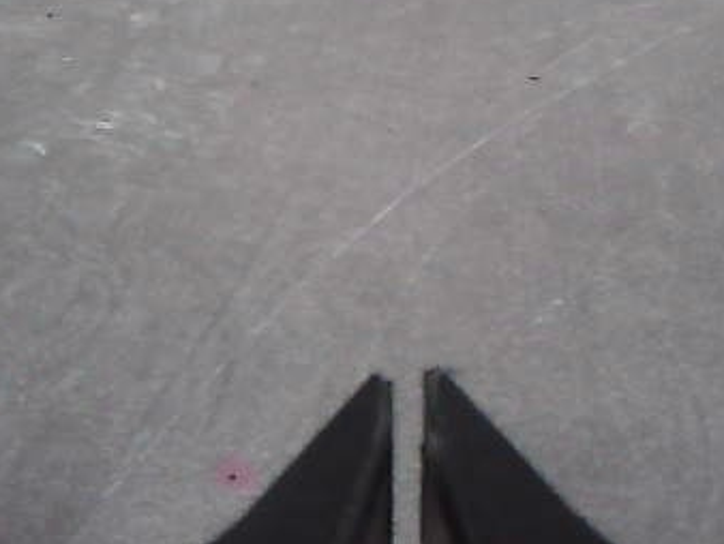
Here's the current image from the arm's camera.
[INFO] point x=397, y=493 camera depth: 261 millimeters.
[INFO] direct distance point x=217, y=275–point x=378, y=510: 227 millimeters.
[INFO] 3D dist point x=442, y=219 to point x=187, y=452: 135 millimeters.
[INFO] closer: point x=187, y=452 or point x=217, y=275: Point x=187, y=452.
